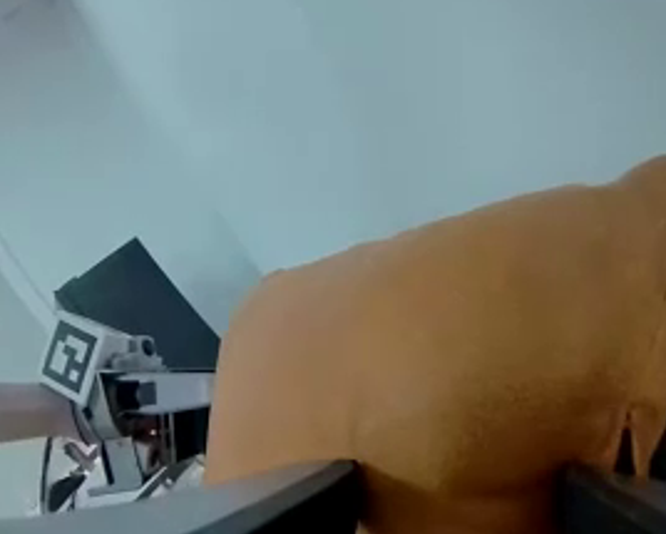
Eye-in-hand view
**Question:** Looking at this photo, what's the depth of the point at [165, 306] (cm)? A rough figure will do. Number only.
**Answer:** 155

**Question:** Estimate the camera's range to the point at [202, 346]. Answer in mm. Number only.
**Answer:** 1596

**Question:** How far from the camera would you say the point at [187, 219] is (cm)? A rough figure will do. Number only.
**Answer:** 203

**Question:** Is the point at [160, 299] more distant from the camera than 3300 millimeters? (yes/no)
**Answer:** no

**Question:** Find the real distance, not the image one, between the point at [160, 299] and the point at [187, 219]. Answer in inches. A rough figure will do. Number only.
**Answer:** 24

